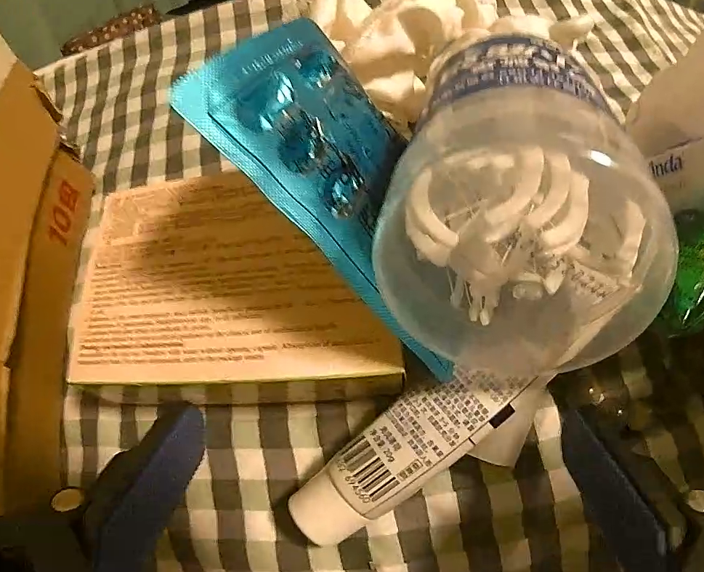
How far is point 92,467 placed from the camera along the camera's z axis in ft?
0.43

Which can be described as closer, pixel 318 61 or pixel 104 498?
pixel 104 498

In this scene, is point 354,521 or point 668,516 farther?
point 354,521

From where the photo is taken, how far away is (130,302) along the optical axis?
0.12 m

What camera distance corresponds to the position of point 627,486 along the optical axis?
0.230 feet

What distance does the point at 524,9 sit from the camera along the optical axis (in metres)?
0.21

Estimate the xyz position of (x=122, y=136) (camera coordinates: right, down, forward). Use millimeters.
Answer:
(-120, -76, 200)

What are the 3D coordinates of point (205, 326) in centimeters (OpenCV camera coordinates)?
(-4.1, 1.1, 12.0)

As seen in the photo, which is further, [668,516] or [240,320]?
[240,320]

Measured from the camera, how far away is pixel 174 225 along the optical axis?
5.33 inches

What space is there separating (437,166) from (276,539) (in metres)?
0.11

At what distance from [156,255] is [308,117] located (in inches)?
2.64

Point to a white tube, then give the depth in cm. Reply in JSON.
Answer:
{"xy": [398, 458], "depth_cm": 10.7}

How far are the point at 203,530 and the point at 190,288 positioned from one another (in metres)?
0.07

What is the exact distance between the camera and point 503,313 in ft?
0.30

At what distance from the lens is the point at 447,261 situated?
89mm

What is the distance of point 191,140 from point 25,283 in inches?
3.98

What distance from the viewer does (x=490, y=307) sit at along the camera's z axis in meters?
0.09
